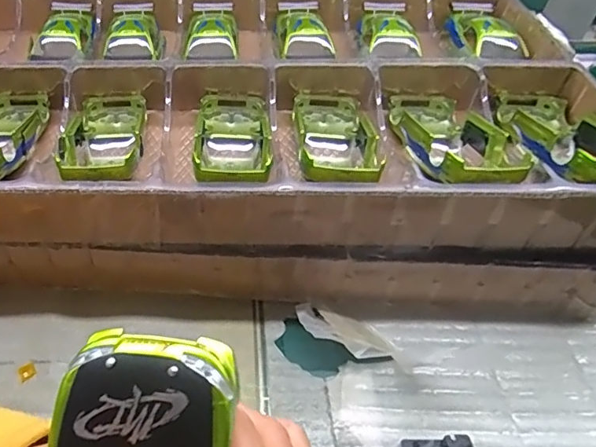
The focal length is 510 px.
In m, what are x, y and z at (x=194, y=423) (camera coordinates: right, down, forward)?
(-0.028, 0.054, 0.134)

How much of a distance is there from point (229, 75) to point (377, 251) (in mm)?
188

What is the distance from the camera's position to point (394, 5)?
20.60 inches

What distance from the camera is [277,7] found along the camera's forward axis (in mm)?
509

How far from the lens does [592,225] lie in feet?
1.151

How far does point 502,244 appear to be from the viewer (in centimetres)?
35.5

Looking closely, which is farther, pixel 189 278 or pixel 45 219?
pixel 189 278

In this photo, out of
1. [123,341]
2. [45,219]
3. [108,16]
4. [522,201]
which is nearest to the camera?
[123,341]

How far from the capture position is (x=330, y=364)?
34.4cm

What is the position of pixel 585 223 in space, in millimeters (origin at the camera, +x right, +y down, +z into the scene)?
(168, -1, 350)

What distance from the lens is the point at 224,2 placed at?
0.498 m

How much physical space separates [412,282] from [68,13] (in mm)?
413

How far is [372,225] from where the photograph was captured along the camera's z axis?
0.328 metres

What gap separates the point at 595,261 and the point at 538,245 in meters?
0.038

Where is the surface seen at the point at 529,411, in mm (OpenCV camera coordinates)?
(133, 113, 342)

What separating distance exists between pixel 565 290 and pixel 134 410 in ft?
1.065

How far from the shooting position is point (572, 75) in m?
0.448

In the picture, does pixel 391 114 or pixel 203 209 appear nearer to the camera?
pixel 203 209

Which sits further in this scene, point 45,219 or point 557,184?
point 557,184

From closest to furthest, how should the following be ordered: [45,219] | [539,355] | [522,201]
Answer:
[45,219], [522,201], [539,355]

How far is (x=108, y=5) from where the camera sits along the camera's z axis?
0.477 meters

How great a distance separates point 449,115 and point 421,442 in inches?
10.00
